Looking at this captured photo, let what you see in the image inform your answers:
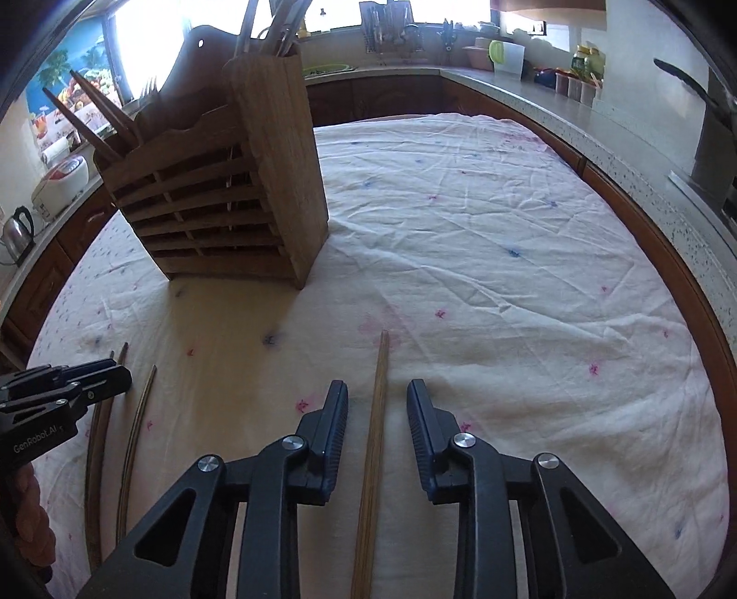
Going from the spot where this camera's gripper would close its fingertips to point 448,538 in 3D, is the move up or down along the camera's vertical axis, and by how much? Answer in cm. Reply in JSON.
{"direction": "down", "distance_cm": 5.2}

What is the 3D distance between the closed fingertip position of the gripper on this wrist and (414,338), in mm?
35

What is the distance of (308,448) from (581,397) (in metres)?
0.129

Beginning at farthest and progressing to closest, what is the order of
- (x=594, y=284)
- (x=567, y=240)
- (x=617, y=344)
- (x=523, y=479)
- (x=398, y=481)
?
(x=567, y=240), (x=594, y=284), (x=617, y=344), (x=398, y=481), (x=523, y=479)

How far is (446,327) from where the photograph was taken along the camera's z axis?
14.6 centimetres

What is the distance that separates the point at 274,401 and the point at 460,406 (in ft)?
0.291

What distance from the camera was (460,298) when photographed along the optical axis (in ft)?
0.513

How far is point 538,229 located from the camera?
7.50 inches

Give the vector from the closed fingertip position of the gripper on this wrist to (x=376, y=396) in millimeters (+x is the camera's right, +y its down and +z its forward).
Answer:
(0, 0, -2)

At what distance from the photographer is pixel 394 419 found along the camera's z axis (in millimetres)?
120

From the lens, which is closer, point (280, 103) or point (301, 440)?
point (301, 440)

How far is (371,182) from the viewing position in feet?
0.805

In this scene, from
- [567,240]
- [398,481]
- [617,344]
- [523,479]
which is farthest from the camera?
[567,240]

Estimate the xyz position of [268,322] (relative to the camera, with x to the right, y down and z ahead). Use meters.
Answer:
(-0.062, 0.003, 0.159)

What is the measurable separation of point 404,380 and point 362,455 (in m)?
0.040

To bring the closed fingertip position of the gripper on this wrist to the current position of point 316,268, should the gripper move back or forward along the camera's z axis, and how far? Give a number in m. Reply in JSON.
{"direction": "forward", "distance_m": 0.053}

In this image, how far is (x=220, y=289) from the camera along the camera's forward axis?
0.180 m

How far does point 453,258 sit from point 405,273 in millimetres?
34

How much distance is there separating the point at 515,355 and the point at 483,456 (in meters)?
0.075

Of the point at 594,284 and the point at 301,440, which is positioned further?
the point at 594,284

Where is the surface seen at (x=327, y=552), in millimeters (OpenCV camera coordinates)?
(-19, 97, 85)

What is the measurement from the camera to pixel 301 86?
115 millimetres

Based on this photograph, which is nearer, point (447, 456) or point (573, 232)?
point (447, 456)

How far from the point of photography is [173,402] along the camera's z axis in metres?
0.130

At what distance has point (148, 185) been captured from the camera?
11.8 cm

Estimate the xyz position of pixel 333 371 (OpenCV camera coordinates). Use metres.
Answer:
(-0.020, 0.027, 0.137)

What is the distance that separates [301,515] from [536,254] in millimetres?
209
